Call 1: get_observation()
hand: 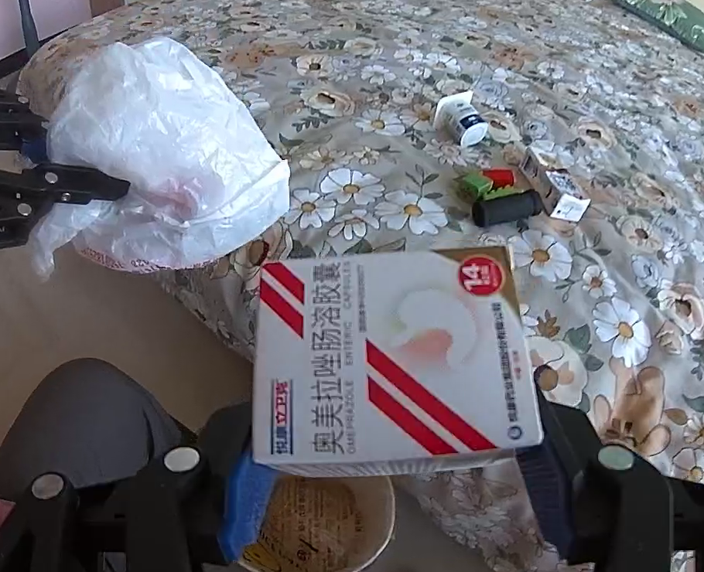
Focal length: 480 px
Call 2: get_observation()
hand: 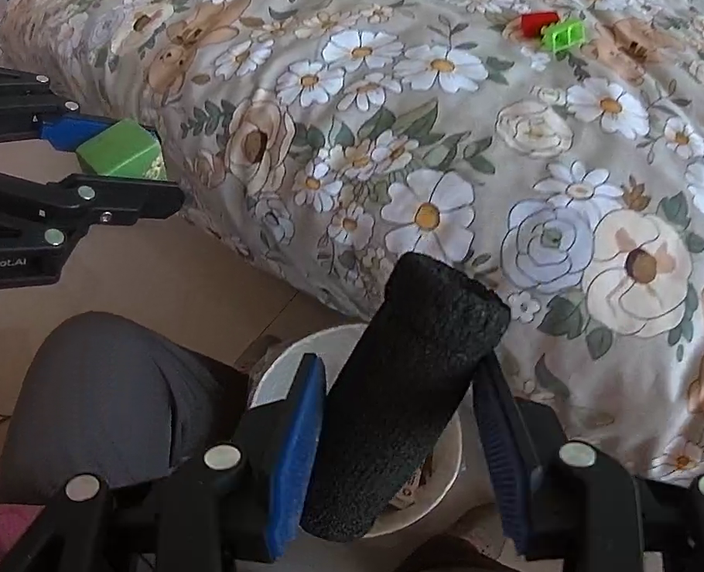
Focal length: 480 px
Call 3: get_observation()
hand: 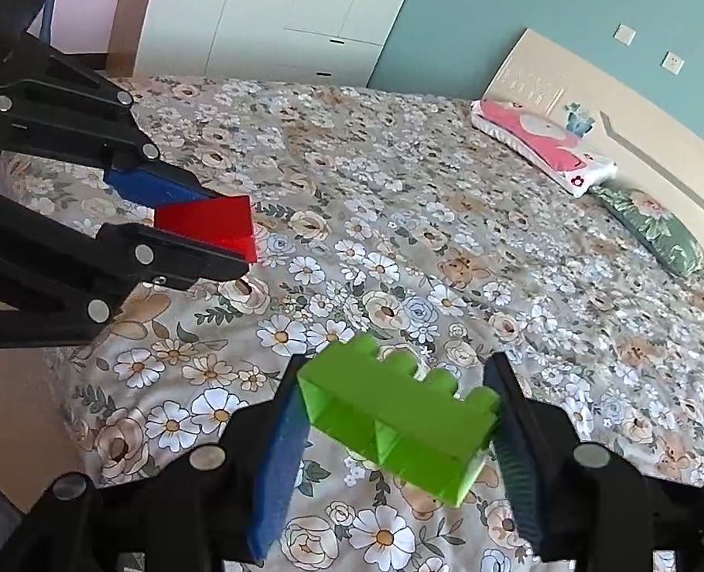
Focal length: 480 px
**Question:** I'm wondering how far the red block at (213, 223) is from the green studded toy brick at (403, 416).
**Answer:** ~115 mm

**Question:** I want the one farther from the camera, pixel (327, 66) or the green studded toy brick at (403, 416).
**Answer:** Pixel (327, 66)

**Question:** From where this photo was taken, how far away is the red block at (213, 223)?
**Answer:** ~176 mm

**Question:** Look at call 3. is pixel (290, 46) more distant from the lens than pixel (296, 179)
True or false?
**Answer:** True

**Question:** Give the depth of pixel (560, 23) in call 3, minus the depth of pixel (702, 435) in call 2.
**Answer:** 1716 mm

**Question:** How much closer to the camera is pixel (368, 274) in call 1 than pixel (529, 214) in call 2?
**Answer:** 213 mm

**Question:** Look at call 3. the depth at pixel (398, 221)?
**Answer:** ~1052 mm

